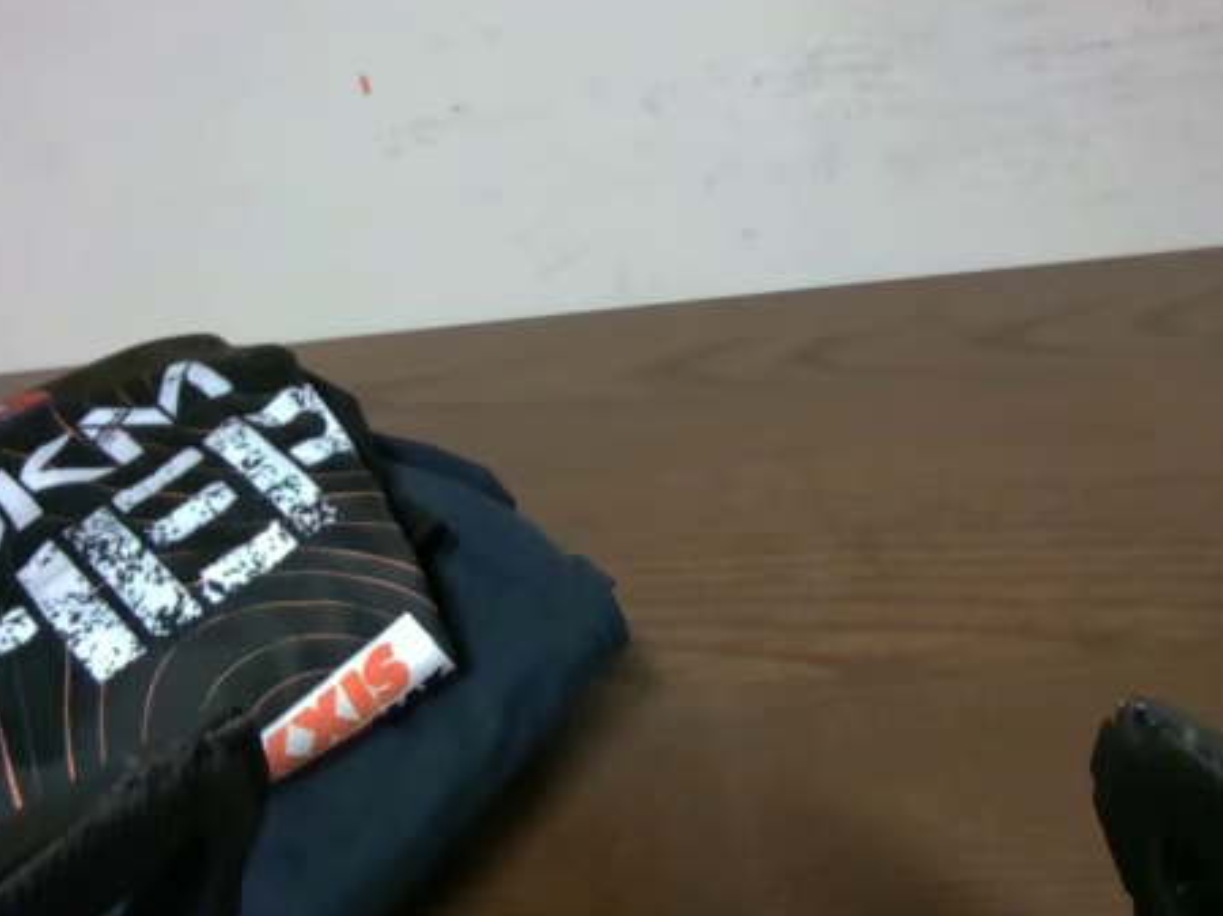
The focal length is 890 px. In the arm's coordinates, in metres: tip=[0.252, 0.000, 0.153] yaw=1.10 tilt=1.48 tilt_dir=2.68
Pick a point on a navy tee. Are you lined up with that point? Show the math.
Navy tee: pixel (509, 621)
Spot straight below the gripper: below the image
Offset right in the image ≈ -0.057 m
Offset up in the image ≈ 0.126 m
Image right, in the arm's axes = (cos(yaw), sin(yaw)) = (cos(1.10), sin(1.10)) = (0.454, 0.891)
Image up, in the arm's axes = (-sin(yaw), cos(yaw)) = (-0.891, 0.454)
Move = offset right × image right + offset up × image up = -0.057 × (0.454, 0.891) + 0.126 × (-0.891, 0.454) = (-0.138, 0.006) m
New position = tip + move = (0.252, 0.000) + (-0.138, 0.006) = (0.114, 0.006) m
Length of the move = √((-0.138)² + 0.006²) = 0.138 m
Lined up (within 0.02 m)? 0.138 ≥ 0.02, so no
